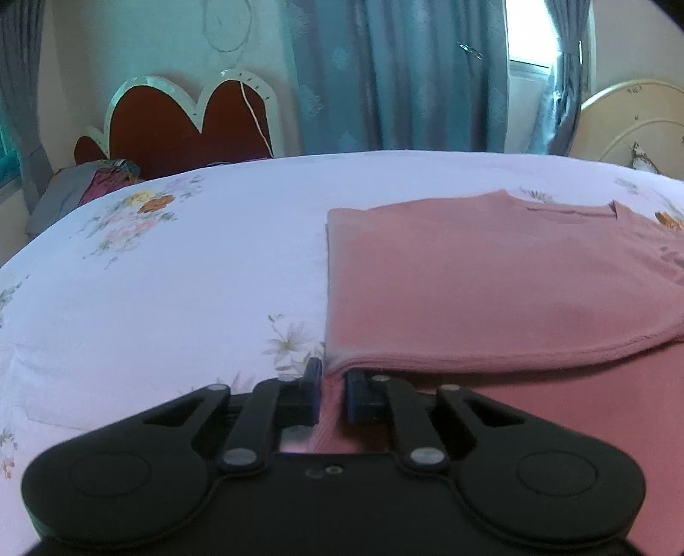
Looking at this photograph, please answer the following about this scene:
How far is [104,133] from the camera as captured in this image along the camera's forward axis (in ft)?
4.245

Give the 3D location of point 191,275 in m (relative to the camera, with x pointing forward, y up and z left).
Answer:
(0.251, 0.010, 0.121)

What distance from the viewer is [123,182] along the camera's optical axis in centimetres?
121.9

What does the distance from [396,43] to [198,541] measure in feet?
4.463

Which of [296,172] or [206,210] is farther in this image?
[296,172]

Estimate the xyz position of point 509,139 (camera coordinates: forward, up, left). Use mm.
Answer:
(1115, 639, -761)

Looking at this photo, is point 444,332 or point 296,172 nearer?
point 444,332

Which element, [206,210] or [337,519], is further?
[206,210]

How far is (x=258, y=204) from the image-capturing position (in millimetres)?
350

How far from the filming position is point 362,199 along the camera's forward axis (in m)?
0.330

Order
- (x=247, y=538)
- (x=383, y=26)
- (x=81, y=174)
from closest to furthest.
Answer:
(x=247, y=538), (x=383, y=26), (x=81, y=174)

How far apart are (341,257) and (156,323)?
14.4cm

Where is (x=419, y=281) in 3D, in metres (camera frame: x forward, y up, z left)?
(0.195, 0.004, -0.054)

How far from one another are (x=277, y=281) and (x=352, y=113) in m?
1.133

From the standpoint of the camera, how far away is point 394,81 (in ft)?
3.397

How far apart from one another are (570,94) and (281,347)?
147.6cm

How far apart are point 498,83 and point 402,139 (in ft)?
1.570

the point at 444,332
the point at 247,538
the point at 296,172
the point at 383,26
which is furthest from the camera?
the point at 383,26

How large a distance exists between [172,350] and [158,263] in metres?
0.128

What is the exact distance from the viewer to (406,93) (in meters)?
1.068

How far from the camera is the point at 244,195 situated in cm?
38.0

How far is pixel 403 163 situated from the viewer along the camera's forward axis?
0.417 m

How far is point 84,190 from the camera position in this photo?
1.054m
